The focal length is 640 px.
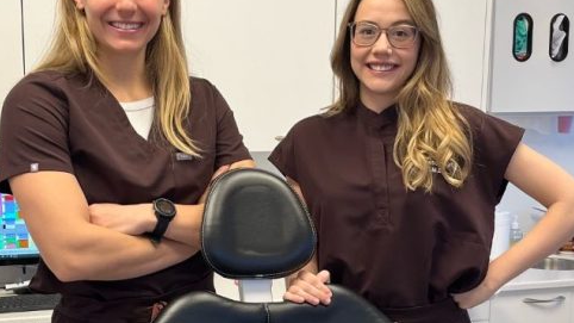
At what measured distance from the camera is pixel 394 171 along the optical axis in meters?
1.30

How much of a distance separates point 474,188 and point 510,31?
55.4 inches

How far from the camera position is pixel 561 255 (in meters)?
2.75

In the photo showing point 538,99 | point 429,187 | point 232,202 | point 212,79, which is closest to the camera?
point 232,202

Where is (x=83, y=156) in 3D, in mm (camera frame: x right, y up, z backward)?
(-360, 9, -1126)

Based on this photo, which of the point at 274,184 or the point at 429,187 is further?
the point at 429,187

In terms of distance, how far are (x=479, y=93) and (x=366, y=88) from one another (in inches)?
42.5

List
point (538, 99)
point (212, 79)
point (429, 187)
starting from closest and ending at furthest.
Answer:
point (429, 187)
point (212, 79)
point (538, 99)

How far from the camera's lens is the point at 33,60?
6.23 ft

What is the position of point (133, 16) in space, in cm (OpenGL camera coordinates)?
(-28, 26, -114)

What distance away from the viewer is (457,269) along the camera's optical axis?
1.30m

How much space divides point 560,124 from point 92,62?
2303 mm

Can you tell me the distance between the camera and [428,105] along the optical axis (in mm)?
1313

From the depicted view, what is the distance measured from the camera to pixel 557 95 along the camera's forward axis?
2587 millimetres

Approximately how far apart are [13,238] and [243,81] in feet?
3.02

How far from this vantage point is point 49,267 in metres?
1.13

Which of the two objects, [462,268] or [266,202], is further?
[462,268]

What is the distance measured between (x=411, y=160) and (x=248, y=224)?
40 centimetres

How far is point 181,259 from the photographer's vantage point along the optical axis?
1166mm

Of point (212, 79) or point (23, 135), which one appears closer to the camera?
point (23, 135)

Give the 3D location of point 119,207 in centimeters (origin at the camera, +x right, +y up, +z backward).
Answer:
(-29, -8, -111)

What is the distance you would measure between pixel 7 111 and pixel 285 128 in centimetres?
116

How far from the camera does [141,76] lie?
124 centimetres
